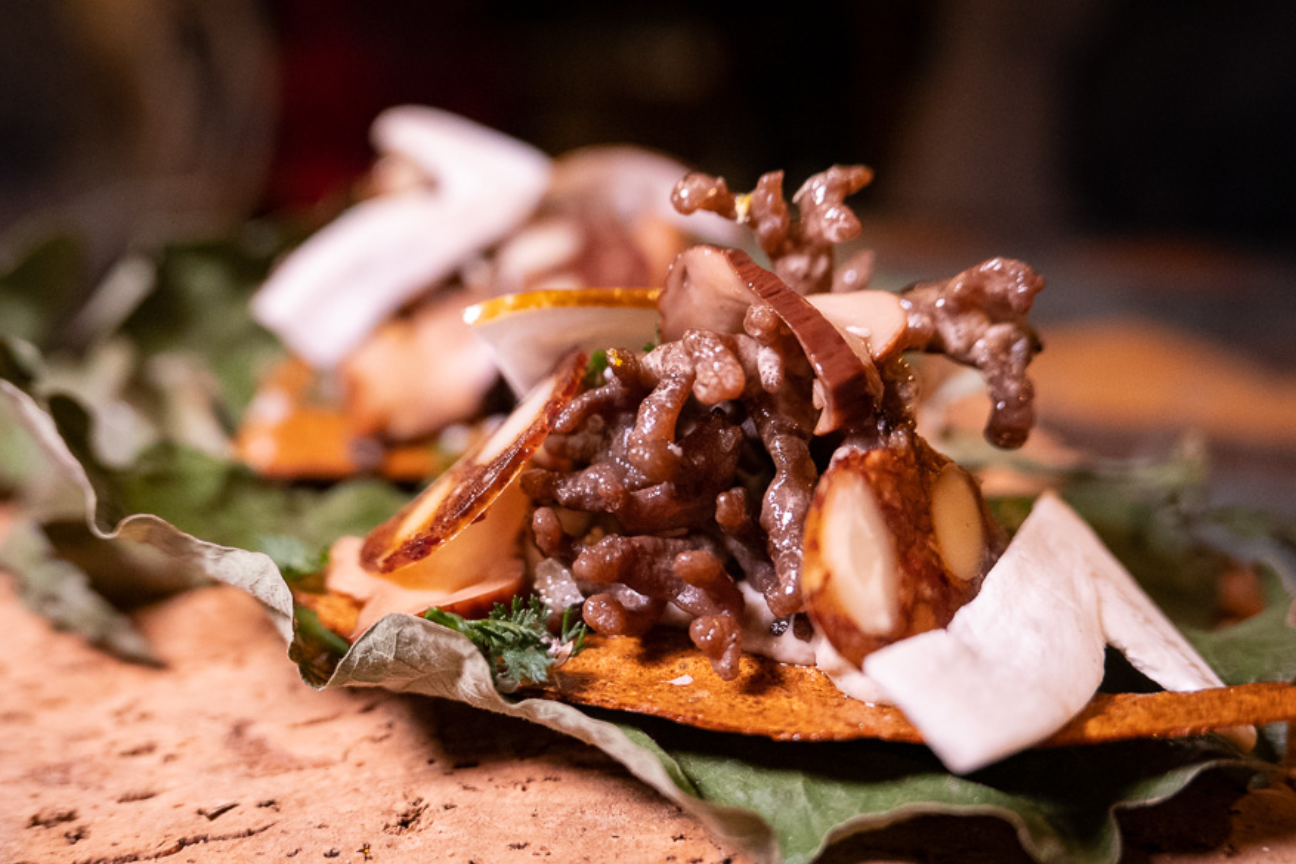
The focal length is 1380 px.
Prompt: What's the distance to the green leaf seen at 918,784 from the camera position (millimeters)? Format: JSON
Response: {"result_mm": 131}

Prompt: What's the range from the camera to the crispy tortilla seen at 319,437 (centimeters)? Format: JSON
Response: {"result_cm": 22.4}

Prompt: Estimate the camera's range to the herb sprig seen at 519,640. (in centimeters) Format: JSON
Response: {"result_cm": 14.3}

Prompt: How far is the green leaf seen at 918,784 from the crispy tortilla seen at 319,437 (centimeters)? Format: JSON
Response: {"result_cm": 12.3}

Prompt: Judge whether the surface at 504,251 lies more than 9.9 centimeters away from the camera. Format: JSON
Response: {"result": true}

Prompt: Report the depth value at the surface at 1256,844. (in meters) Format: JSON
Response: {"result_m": 0.131}

